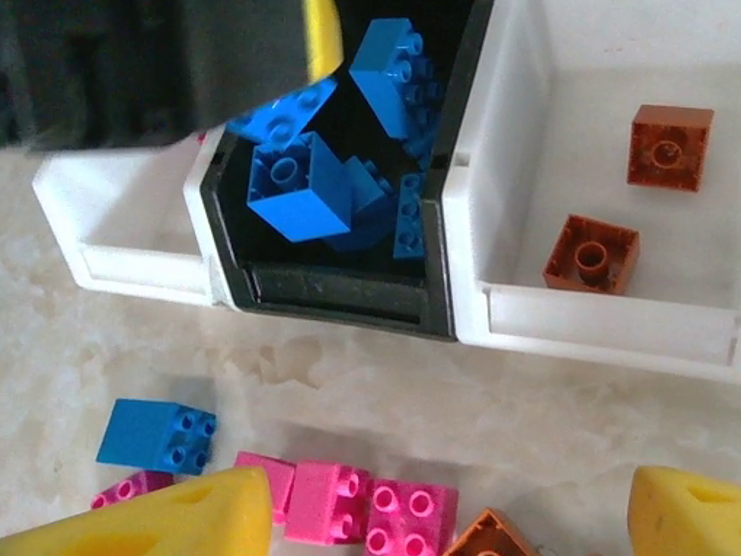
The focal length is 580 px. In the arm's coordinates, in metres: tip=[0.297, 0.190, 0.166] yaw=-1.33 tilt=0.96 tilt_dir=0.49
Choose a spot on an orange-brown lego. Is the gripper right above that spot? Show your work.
Orange-brown lego: at (668, 134)
Where the gripper would land: (582, 535)
Error right in the picture ≈ 0.059 m
Error up in the picture ≈ 0.156 m
Picture right, in the arm's axes = (cos(yaw), sin(yaw)) = (cos(-1.33), sin(-1.33)) = (0.238, -0.971)
Picture up, in the arm's axes = (-sin(yaw), cos(yaw)) = (0.971, 0.238)
Move = error right × picture right + error up × picture up = 0.059 × (0.238, -0.971) + 0.156 × (0.971, 0.238) = (0.166, -0.020) m
New position = tip + move = (0.297, 0.190) + (0.166, -0.020) = (0.463, 0.170) m
Distance to move = √(0.166² + (-0.020)²) = 0.167 m
Lined up (within 0.02 m)? 0.167 ≥ 0.02, so no
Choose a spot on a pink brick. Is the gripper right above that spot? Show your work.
Pink brick: at (412, 517)
Where the gripper would land: (582, 535)
Error right in the picture ≈ -0.064 m
Error up in the picture ≈ 0.007 m
Picture right, in the arm's axes = (cos(yaw), sin(yaw)) = (cos(-1.33), sin(-1.33)) = (0.238, -0.971)
Picture up, in the arm's axes = (-sin(yaw), cos(yaw)) = (0.971, 0.238)
Move = error right × picture right + error up × picture up = -0.064 × (0.238, -0.971) + 0.007 × (0.971, 0.238) = (-0.008, 0.064) m
New position = tip + move = (0.297, 0.190) + (-0.008, 0.064) = (0.289, 0.254) m
Distance to move = √((-0.008)² + 0.064²) = 0.064 m
Lined up (within 0.02 m)? 0.064 ≥ 0.02, so no
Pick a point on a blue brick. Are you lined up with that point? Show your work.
Blue brick: at (150, 434)
Where the gripper would land: (582, 535)
Error right in the picture ≈ -0.194 m
Error up in the picture ≈ 0.047 m
Picture right, in the arm's axes = (cos(yaw), sin(yaw)) = (cos(-1.33), sin(-1.33)) = (0.238, -0.971)
Picture up, in the arm's axes = (-sin(yaw), cos(yaw)) = (0.971, 0.238)
Move = error right × picture right + error up × picture up = -0.194 × (0.238, -0.971) + 0.047 × (0.971, 0.238) = (-0.001, 0.200) m
New position = tip + move = (0.297, 0.190) + (-0.001, 0.200) = (0.296, 0.390) m
Distance to move = √((-0.001)² + 0.200²) = 0.200 m
Lined up (within 0.02 m)? 0.200 ≥ 0.02, so no
